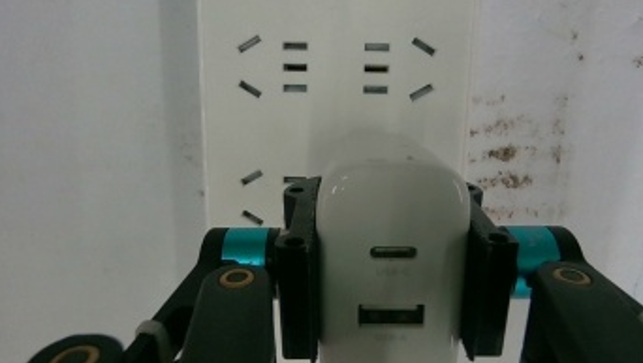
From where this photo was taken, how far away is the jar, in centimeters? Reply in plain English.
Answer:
I can't answer that: there isn't a jar in the photo.
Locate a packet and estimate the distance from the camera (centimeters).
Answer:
There isn't a packet in this view.
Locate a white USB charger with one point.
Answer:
(x=393, y=281)
